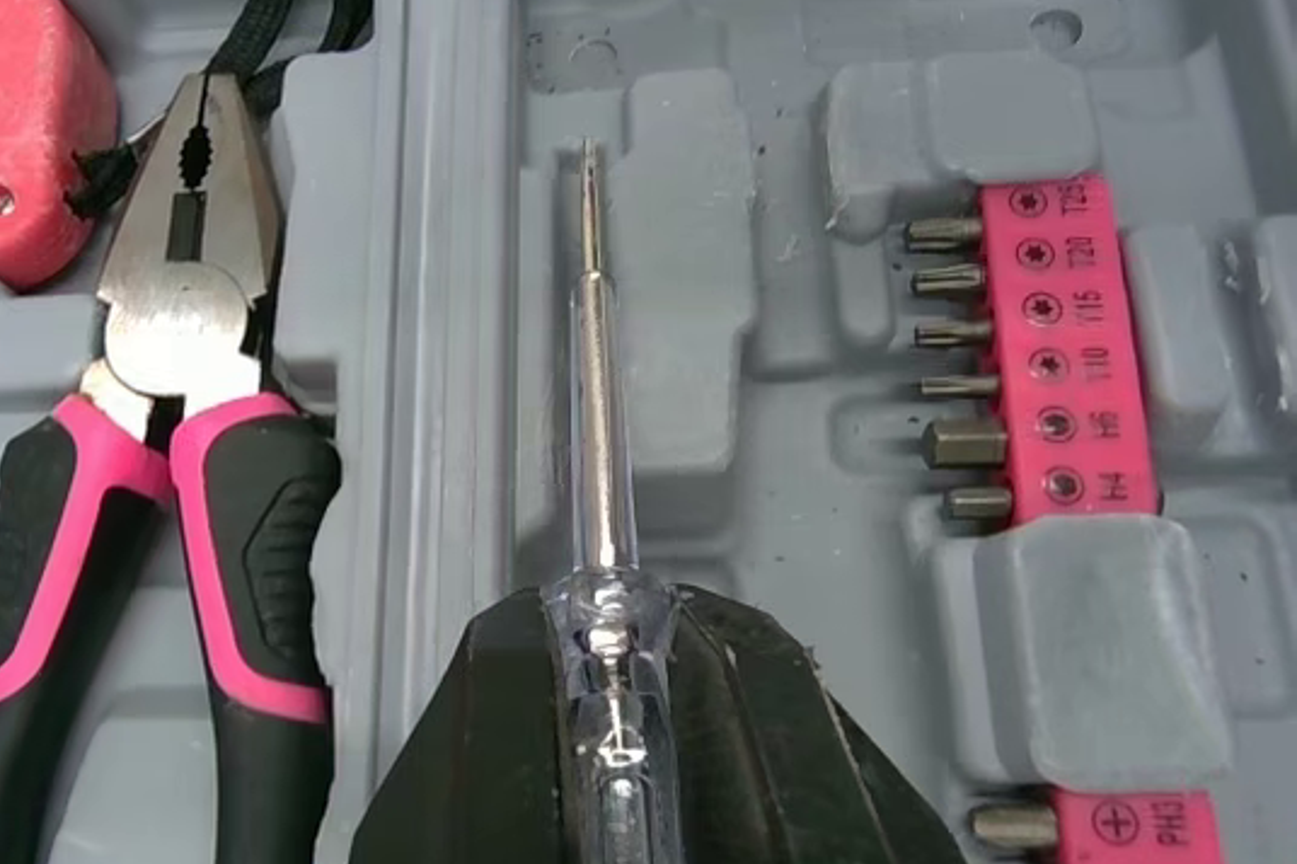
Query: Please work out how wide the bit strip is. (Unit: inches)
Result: 0.7 in.
